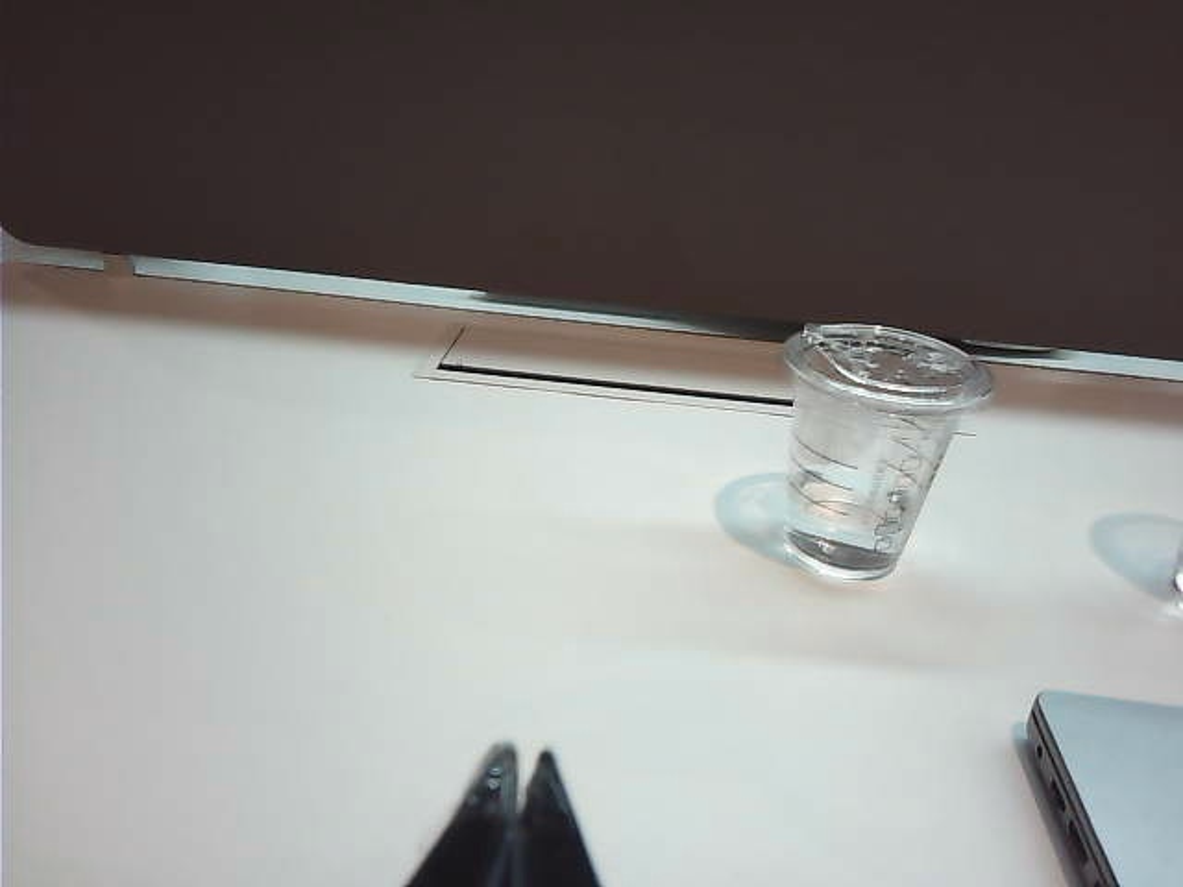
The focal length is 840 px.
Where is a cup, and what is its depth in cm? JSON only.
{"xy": [880, 392], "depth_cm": 36.9}
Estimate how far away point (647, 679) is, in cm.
34.7
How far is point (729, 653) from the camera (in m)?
0.365
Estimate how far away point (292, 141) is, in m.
0.686
